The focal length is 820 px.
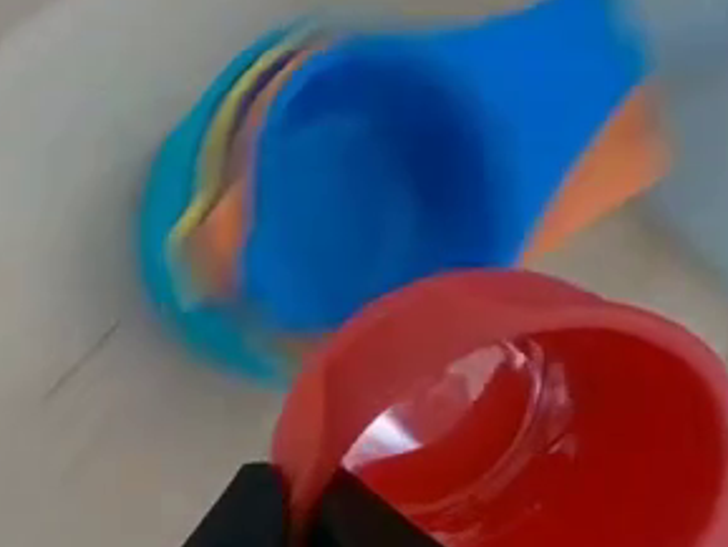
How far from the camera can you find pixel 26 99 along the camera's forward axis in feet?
0.650

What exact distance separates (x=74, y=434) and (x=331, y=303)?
79 mm

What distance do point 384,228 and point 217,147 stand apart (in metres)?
0.050

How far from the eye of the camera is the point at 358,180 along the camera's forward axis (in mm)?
196

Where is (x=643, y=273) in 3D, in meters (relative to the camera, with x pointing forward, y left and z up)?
(0.318, -0.098, -0.001)

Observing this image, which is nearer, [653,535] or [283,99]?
[653,535]

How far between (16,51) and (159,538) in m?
0.131

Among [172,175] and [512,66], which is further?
[512,66]

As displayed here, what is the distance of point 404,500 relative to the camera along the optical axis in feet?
0.430

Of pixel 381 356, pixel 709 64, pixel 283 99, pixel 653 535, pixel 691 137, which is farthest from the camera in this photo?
pixel 691 137

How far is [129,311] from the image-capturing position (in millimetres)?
208

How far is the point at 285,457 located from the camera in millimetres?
100

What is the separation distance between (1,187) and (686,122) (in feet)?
0.665

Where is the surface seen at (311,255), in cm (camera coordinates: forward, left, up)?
(17.6, 1.2, 0.4)

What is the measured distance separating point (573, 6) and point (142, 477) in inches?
6.28

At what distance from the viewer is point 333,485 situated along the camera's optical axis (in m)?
0.094

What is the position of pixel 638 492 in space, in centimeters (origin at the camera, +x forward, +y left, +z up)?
(13.0, -4.1, -3.4)

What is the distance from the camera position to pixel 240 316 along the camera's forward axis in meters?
0.163

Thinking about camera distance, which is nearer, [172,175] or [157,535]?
[172,175]

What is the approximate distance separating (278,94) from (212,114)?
0.047 ft

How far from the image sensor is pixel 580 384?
13.3cm

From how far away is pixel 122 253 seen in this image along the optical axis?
0.208 metres

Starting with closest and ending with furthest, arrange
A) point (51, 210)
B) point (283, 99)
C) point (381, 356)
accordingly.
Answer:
point (381, 356) → point (283, 99) → point (51, 210)
